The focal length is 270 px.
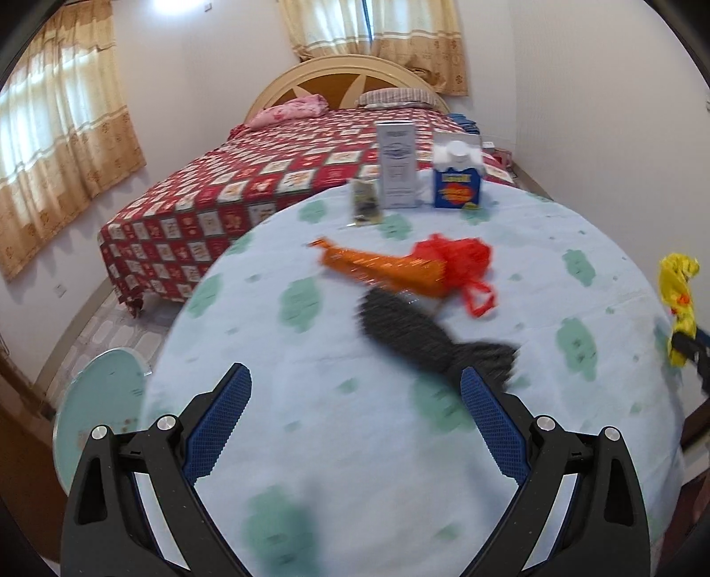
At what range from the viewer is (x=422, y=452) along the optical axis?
14.9 cm

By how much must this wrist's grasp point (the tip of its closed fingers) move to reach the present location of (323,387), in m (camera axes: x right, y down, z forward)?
(-0.024, 0.036, 0.065)

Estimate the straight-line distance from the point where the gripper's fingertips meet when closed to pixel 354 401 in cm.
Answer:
6.9

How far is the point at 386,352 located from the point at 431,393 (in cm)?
5.1

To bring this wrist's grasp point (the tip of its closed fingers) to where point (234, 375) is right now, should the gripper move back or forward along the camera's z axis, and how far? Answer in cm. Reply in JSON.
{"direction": "back", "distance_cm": 3.6}

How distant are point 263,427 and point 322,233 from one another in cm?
25.9

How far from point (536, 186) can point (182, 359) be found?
233.5 centimetres

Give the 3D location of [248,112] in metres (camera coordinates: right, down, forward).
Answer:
(-1.060, -1.780, 2.129)

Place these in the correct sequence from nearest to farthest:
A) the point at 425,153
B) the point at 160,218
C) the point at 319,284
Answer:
the point at 319,284 → the point at 425,153 → the point at 160,218

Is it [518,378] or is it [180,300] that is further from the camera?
[180,300]

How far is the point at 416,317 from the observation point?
0.192 metres

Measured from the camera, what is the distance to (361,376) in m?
0.200

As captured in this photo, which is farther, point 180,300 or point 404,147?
point 180,300

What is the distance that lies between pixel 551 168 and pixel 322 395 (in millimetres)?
2067

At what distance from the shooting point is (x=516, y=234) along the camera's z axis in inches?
12.18

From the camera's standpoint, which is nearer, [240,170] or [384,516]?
[384,516]

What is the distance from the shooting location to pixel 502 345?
16.2 centimetres

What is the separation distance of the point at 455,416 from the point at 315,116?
2.169 metres

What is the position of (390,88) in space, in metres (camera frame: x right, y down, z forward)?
(0.276, -1.596, 1.696)

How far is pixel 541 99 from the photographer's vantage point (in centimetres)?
125.0

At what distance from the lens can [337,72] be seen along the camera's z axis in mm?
1825

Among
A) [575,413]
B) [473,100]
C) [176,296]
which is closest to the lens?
[575,413]

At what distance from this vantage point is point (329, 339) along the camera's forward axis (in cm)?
23.1

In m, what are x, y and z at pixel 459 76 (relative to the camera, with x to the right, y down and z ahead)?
(0.878, -1.827, 1.658)

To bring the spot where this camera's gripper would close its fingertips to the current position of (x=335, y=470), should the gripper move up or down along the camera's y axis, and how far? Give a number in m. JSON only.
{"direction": "down", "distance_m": 0.076}

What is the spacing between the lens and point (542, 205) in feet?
1.143

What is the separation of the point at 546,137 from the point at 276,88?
7.661 ft
